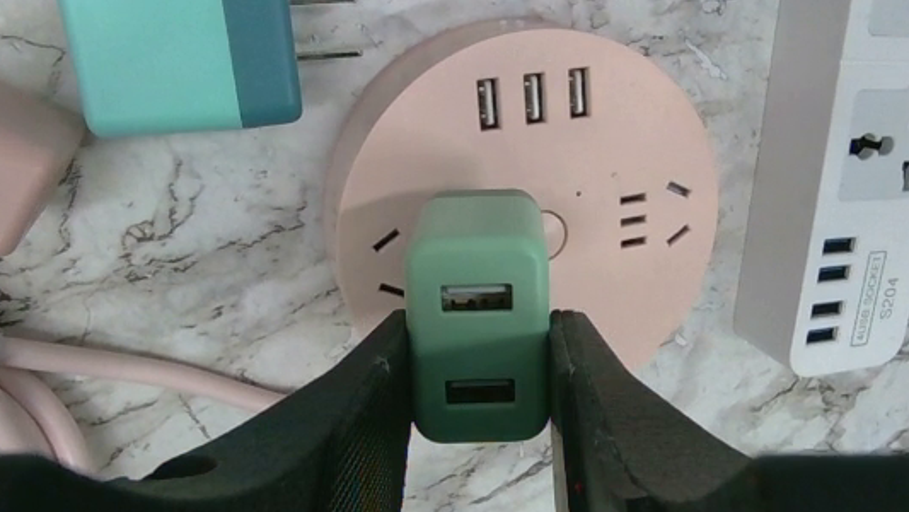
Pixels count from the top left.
Question: In the image, going from the plug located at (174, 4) to the pink round power strip, is the direction up or down?
Answer: down

Question: To back the gripper away from the plug along the image's horizontal axis, should it move left or right?
Answer: right

Question: In the wrist camera image, does the plug need to be moved right or left to be at the pink round power strip?
Answer: right

